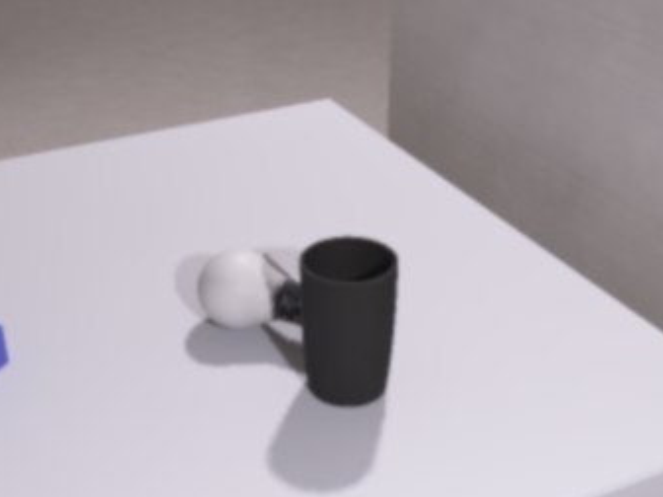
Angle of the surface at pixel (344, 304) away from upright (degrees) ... 0 deg
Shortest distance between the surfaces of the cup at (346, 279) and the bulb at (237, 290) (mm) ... 11 millimetres
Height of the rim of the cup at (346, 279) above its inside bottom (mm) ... 72 millimetres
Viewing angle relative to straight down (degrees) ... 61 deg
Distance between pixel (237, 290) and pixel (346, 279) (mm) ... 68 millimetres
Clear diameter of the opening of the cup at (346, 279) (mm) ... 47 millimetres
